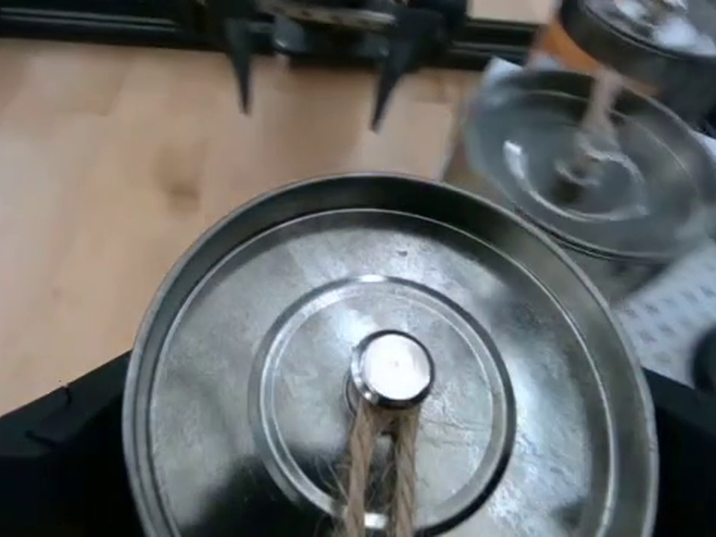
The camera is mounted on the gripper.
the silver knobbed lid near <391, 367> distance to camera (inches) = 3.0
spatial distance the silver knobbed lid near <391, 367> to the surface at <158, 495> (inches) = 1.5
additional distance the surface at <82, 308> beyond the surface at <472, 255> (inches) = 9.0
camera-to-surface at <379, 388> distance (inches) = 2.9
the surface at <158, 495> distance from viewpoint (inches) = 2.7
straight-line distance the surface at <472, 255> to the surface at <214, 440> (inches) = 2.3
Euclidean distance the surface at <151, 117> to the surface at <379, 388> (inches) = 17.3
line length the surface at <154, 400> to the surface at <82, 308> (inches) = 11.7
